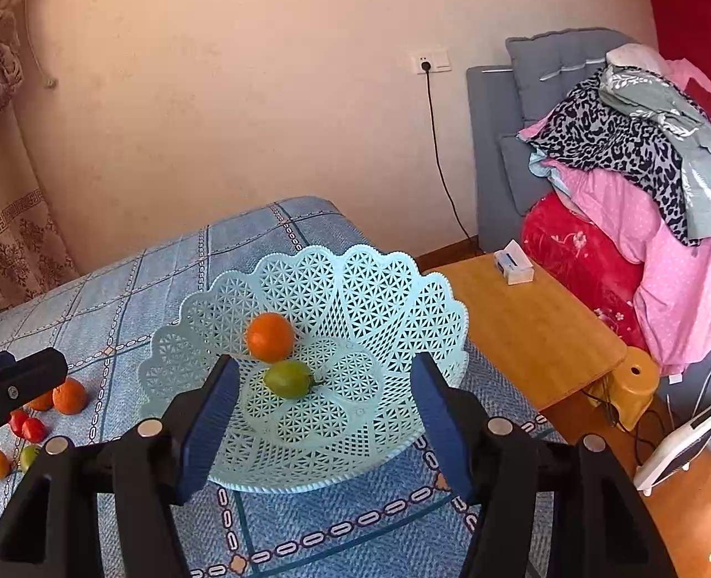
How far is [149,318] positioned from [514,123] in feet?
4.80

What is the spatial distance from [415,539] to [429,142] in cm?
139.1

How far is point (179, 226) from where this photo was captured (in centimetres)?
110.4

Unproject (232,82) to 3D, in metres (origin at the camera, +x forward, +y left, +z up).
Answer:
(0.929, 0.394, 0.682)

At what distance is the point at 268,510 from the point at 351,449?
63mm

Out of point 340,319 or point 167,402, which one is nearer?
point 167,402

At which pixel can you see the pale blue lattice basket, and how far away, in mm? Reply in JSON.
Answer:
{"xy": [384, 294], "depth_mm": 277}

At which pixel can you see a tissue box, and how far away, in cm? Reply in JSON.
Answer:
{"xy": [513, 266], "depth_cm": 97.9}

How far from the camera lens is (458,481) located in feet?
0.24

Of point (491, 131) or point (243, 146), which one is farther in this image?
point (491, 131)

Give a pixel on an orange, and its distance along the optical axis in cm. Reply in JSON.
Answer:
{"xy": [270, 337], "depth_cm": 24.8}

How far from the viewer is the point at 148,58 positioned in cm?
76.9

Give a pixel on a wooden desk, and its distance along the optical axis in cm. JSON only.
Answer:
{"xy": [540, 327], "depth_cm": 82.7}

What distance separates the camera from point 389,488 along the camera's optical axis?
17.1 centimetres

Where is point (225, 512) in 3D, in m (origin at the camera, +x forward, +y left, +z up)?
(0.167, 0.076, -0.140)

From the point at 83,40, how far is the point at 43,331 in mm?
1019

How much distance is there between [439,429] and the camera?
0.09 metres

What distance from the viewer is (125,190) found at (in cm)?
96.0

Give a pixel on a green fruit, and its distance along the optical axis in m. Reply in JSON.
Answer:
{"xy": [288, 379], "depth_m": 0.222}

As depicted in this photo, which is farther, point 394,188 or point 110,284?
point 394,188

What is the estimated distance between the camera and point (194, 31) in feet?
2.57

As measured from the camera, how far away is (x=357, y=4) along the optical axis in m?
0.92
